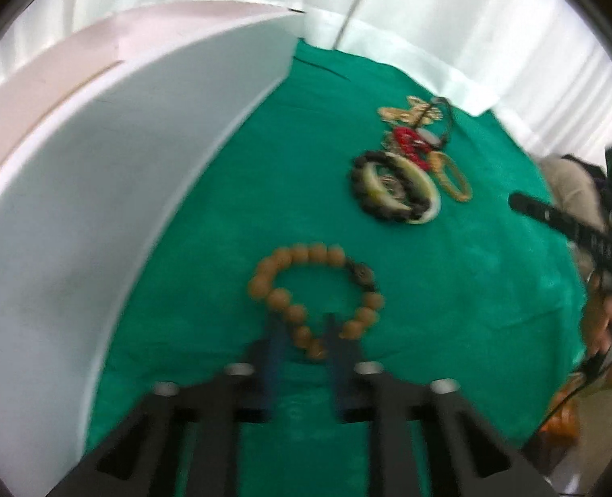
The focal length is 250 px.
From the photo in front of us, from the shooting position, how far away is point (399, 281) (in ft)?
0.471

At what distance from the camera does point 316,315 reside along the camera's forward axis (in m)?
0.120

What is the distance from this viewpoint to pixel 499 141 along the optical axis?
454 millimetres

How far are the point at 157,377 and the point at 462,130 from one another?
0.482 meters

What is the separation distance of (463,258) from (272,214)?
5.97 inches

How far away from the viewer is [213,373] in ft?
0.307

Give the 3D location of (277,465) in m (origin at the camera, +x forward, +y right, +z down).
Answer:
(0.078, -0.012, 0.096)

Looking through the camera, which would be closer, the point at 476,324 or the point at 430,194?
the point at 476,324

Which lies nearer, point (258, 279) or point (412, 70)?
point (258, 279)

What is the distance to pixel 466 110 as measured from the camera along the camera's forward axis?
461 mm

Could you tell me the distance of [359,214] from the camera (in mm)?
162

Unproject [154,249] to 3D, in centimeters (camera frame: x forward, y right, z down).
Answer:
(11.5, -8.1, 0.0)

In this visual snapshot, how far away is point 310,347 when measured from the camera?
11.0 cm

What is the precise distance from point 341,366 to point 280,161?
139 mm

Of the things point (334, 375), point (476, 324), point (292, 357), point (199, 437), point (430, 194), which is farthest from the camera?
point (430, 194)

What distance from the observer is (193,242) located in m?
0.120

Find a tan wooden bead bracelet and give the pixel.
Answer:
(311, 289)

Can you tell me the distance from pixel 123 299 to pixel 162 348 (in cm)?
3.4

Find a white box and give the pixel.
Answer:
(122, 173)

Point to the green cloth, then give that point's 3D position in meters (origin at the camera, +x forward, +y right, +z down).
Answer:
(444, 297), at (0.147, 0.094, 0.033)
